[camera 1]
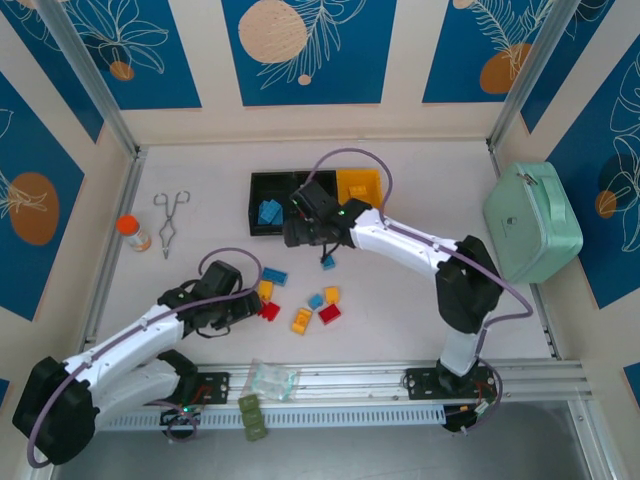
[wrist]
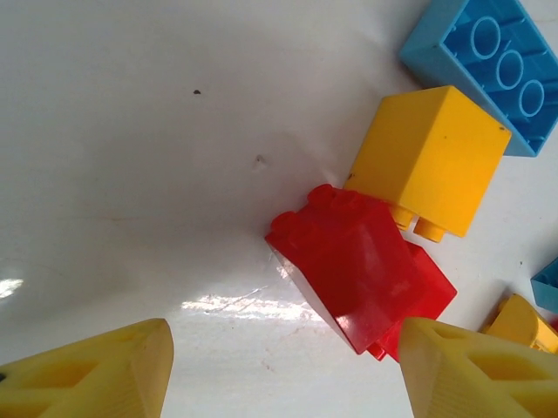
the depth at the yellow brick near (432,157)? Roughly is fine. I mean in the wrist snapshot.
About 102 mm
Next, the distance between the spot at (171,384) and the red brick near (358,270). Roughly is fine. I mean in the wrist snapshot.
About 78 mm
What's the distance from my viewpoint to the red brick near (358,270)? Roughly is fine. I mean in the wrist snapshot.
About 100 mm
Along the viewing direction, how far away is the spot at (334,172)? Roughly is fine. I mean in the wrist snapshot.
About 126 mm
